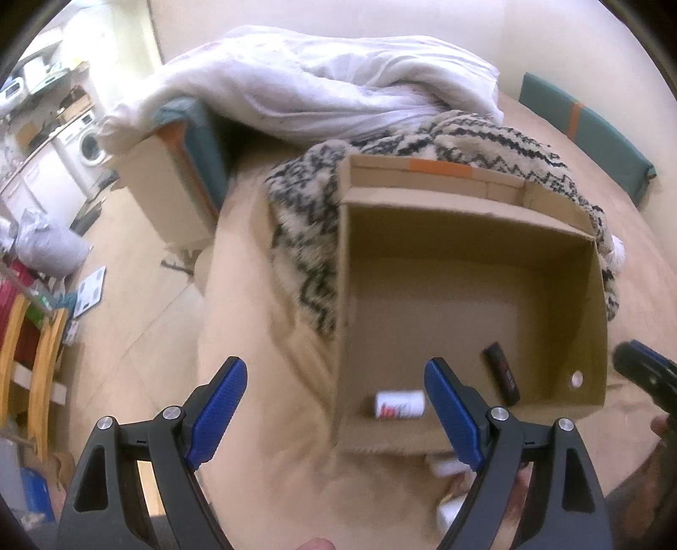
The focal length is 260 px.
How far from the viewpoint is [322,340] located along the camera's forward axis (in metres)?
0.289

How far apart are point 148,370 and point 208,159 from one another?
788 mm

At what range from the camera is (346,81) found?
526 millimetres

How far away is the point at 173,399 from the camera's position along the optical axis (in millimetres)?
694

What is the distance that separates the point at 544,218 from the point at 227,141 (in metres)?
0.559

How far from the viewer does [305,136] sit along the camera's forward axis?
449 mm

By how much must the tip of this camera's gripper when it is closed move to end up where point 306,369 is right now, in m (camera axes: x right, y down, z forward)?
(-0.031, 0.053, 0.142)

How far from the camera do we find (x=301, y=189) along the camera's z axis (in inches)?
13.26

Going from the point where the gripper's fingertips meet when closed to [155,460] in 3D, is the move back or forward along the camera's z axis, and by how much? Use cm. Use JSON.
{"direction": "back", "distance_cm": 8.4}

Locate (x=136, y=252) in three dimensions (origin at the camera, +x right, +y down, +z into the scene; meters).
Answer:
(-1.040, -0.184, 1.059)

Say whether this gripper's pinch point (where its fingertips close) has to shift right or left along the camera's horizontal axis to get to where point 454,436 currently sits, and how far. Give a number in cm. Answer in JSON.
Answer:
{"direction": "right", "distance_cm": 4.3}

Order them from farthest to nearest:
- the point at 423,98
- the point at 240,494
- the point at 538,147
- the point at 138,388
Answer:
the point at 138,388, the point at 423,98, the point at 538,147, the point at 240,494

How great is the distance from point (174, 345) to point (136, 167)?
619mm

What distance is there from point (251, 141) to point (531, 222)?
0.624 meters

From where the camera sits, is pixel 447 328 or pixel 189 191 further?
pixel 189 191

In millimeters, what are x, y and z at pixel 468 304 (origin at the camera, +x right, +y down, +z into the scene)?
(153, 19, 273)

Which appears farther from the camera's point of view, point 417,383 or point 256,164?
point 256,164

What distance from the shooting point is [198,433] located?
6.3cm

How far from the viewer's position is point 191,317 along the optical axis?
0.856 metres

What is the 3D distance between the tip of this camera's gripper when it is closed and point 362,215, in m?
0.126

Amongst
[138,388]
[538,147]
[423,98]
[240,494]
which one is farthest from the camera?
[138,388]

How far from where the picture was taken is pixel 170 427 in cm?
6.0

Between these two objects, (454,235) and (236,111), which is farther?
(236,111)

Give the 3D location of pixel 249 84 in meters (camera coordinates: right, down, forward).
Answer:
(-0.141, -0.332, 0.313)

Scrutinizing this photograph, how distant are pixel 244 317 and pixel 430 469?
281 millimetres

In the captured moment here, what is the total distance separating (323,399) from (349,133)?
475mm

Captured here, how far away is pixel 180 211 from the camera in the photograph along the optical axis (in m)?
0.691
